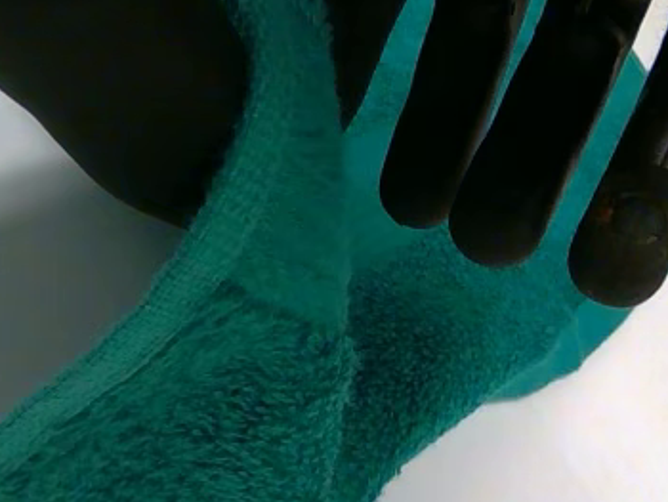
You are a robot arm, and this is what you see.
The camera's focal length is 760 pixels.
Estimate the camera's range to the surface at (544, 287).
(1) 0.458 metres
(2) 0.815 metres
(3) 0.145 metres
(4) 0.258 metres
4

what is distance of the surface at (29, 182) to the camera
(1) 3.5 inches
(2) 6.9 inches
2

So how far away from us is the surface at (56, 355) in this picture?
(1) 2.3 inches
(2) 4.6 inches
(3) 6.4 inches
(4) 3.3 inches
3

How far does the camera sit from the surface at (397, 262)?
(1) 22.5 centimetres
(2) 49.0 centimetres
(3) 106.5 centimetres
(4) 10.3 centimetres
1

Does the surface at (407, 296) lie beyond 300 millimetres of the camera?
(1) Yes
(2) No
2

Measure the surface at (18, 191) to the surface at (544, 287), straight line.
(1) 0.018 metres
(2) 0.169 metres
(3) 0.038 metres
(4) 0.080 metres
2

